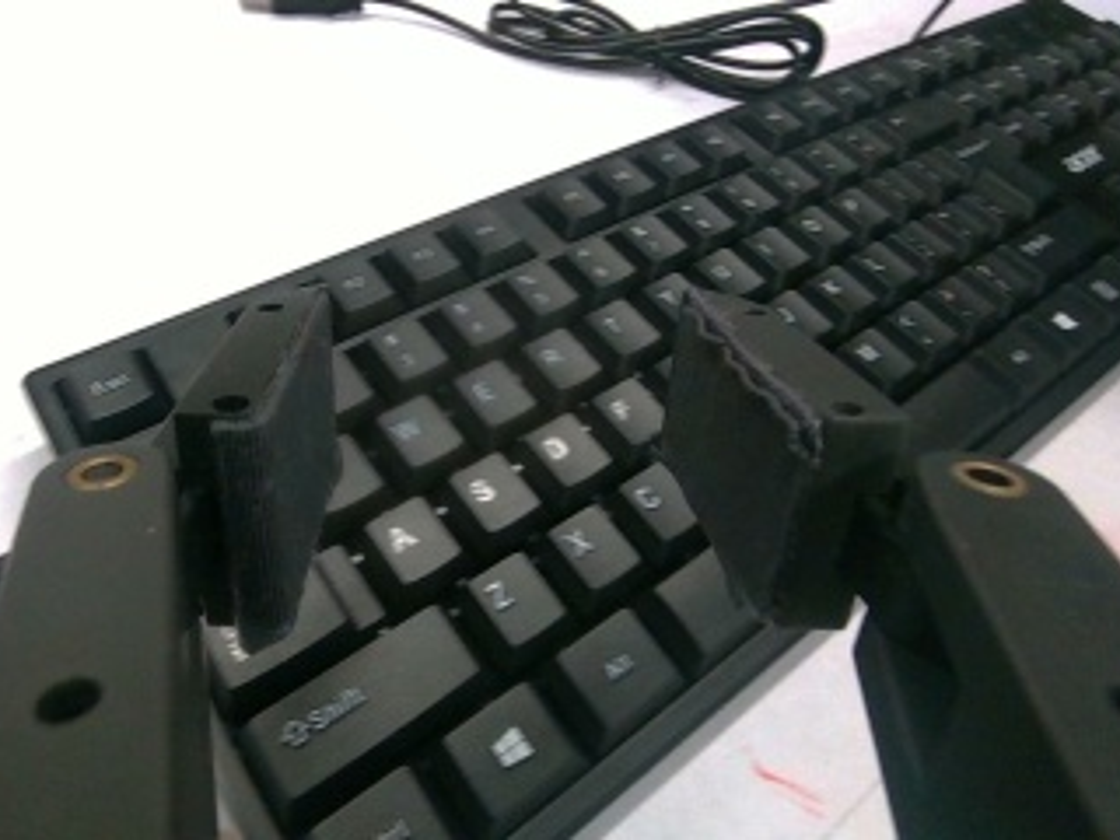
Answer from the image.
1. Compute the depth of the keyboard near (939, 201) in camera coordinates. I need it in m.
0.23
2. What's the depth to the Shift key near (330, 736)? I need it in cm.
12
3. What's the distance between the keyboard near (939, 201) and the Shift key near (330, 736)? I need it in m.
0.23
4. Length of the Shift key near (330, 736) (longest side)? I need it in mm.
38
